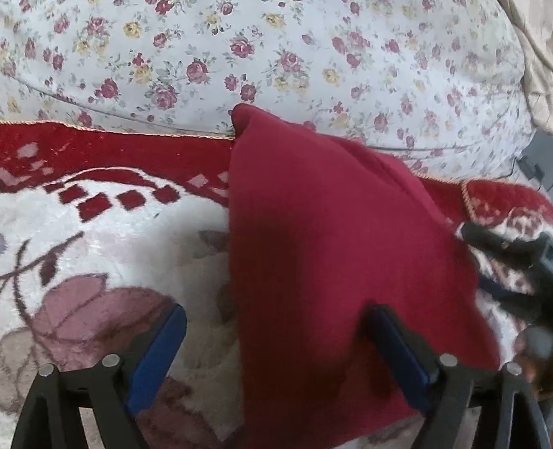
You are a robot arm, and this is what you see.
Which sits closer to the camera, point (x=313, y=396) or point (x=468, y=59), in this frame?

Point (x=313, y=396)

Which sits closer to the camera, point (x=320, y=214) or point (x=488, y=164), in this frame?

Point (x=320, y=214)

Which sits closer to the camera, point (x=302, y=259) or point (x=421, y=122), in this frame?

Point (x=302, y=259)

